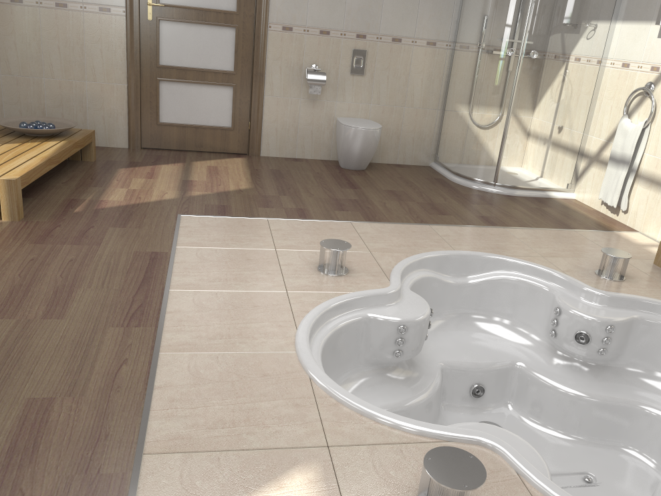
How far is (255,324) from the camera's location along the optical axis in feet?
7.38

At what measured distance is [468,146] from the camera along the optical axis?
15.5 ft

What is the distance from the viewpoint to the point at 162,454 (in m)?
1.54

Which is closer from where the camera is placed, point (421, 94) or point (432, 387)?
point (432, 387)

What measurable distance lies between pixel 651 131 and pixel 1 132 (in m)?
4.30

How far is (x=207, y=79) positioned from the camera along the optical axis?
475 centimetres

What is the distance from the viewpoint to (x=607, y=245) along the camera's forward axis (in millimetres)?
3634

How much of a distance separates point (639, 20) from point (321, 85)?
2359 millimetres

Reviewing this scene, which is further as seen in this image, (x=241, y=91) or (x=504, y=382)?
(x=241, y=91)

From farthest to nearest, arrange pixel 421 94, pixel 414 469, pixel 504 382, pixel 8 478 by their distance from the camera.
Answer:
pixel 421 94 → pixel 504 382 → pixel 414 469 → pixel 8 478

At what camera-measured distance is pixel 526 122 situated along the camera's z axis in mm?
4451

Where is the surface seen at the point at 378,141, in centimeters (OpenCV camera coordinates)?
(39, -85, 475)

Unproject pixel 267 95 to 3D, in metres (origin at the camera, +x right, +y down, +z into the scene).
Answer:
(-0.52, -1.25, 4.87)

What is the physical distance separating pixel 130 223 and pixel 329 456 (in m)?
2.01

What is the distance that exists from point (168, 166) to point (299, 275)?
211 cm

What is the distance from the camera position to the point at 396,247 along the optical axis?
10.6 feet

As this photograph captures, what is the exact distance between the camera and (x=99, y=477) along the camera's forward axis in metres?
1.45

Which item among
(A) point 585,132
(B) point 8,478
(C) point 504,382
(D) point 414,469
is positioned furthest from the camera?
(A) point 585,132

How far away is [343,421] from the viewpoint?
5.73ft

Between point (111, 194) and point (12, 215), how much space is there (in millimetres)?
687

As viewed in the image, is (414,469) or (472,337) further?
(472,337)

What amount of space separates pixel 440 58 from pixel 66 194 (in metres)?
3.19

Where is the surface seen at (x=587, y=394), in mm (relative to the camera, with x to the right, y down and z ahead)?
(1201, 683, 2773)
